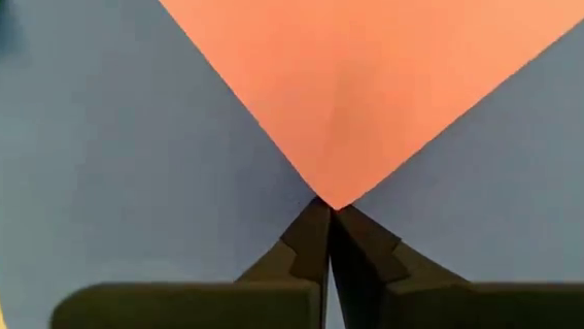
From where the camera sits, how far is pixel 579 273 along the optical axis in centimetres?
11.3

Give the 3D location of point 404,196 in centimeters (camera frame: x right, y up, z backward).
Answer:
(3.5, -1.0, -10.5)

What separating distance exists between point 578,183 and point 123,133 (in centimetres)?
14.3

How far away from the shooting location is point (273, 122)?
0.099 m

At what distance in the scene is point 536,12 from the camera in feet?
0.313

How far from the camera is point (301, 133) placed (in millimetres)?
100

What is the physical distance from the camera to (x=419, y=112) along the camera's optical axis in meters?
0.100

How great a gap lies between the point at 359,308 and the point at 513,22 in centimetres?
9.2

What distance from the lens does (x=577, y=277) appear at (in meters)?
0.113

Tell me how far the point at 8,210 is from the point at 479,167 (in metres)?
0.143

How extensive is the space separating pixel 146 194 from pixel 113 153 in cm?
1.5

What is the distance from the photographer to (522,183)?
105mm

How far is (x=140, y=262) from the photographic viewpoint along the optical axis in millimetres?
105

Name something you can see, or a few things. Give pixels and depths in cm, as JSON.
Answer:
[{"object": "blue sheet", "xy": [124, 161], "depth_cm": 9.8}]

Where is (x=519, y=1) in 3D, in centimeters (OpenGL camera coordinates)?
(6.6, 4.7, -9.5)
